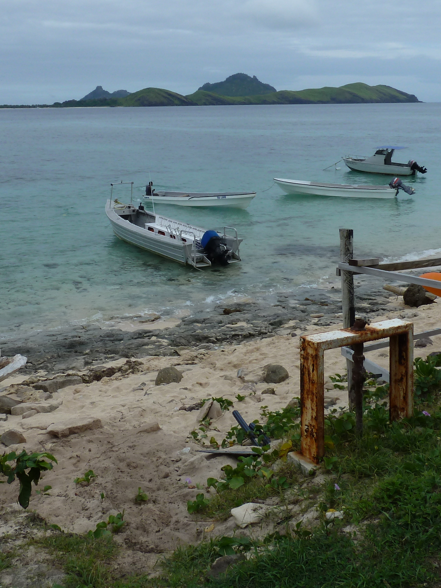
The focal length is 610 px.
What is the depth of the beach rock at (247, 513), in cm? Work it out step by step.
Edges: (234, 519), (269, 507)
True size: about 29.2 cm
Size in pixels = sqrt((269 - 234)^2 + (519 - 507)^2) = 37 px
Depth = focal length * true size / size in pixels = 610 * 29.2 / 37 = 481.4 cm
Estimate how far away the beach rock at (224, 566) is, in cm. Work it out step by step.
Edges: (209, 576), (239, 553)
True size: about 26.6 cm
Size in pixels = sqrt((239 - 209)^2 + (576 - 553)^2) = 38 px
Depth = focal length * true size / size in pixels = 610 * 26.6 / 38 = 427.0 cm
